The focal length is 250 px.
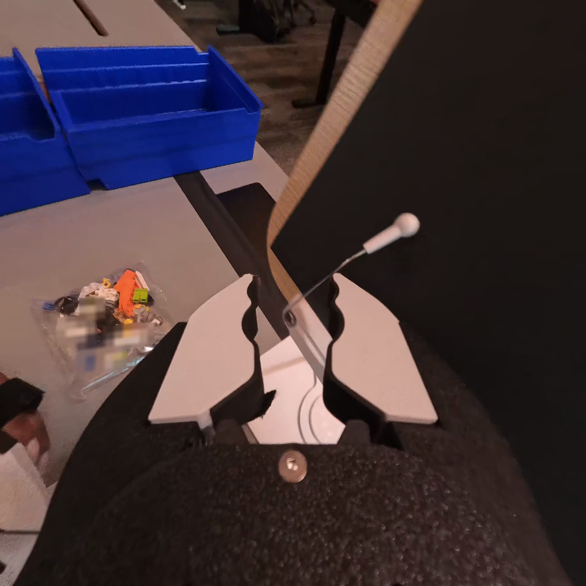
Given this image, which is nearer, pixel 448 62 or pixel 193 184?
pixel 448 62

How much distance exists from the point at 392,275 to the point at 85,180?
466 mm

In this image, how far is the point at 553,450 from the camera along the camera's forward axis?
96 millimetres

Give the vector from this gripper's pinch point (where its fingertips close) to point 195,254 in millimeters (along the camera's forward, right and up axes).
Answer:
(231, -148, 50)

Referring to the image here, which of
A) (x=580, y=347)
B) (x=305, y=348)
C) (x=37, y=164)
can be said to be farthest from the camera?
(x=37, y=164)

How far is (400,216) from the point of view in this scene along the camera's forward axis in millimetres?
119

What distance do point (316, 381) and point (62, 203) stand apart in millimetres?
459

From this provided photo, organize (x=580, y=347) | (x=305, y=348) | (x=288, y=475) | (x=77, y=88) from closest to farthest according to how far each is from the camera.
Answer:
1. (x=288, y=475)
2. (x=580, y=347)
3. (x=305, y=348)
4. (x=77, y=88)

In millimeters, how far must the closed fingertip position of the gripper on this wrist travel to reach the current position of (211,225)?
312

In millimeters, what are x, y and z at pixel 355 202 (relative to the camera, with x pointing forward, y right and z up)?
(137, 35, 50)

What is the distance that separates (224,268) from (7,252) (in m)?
0.278

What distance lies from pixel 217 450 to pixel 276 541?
0.019 m

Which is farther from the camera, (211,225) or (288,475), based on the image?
(211,225)

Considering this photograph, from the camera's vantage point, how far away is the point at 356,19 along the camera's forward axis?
1.301m

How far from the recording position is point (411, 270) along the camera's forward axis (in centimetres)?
12.2

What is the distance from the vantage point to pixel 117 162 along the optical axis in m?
0.370

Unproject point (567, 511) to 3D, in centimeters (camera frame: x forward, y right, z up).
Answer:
(9.6, 10.7, -8.5)

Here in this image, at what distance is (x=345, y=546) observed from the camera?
0.131ft

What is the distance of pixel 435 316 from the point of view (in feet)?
0.388

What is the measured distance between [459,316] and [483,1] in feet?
0.383

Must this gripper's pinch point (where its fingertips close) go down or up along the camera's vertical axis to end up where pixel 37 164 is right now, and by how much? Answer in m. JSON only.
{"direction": "up", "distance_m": 0.158}

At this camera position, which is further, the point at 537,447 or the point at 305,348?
the point at 305,348

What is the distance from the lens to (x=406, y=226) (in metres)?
0.116

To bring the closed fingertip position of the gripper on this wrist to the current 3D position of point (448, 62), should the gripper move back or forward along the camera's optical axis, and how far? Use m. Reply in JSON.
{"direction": "back", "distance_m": 0.048}

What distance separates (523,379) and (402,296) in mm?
57

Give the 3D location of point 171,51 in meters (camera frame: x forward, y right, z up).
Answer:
(0.453, -0.223, 0.445)

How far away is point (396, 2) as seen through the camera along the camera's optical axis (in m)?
0.105
